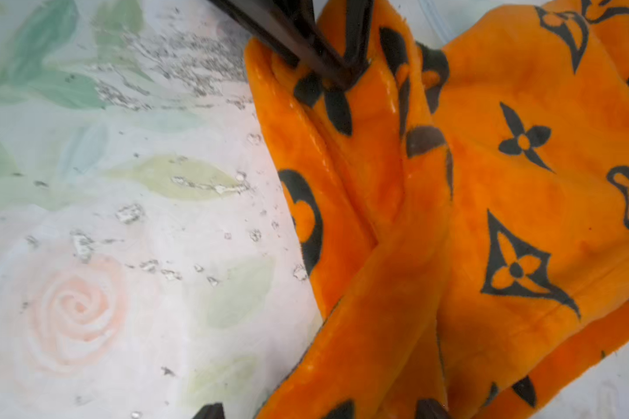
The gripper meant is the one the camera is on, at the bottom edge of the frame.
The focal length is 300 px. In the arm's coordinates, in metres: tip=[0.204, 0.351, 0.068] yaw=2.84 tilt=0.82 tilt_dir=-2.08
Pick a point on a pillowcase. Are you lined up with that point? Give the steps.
Pillowcase: pixel (524, 177)
Going straight down, the gripper lands at: (311, 410)
Gap right in the picture ≈ 0.146 m
Gap up in the picture ≈ 0.118 m
Picture right, in the arm's axes = (cos(yaw), sin(yaw)) = (cos(2.84), sin(2.84)) = (-0.955, 0.297)
Picture up, in the arm's axes = (-sin(yaw), cos(yaw)) = (-0.297, -0.955)
Move = gap right × picture right + gap up × picture up = 0.146 × (-0.955, 0.297) + 0.118 × (-0.297, -0.955) = (-0.174, -0.069) m
New position = tip + move = (0.204, 0.351) + (-0.174, -0.069) = (0.030, 0.282) m
Distance to move = √((-0.174)² + (-0.069)²) = 0.187 m
Lined up (within 0.02 m)? 0.187 ≥ 0.02, so no
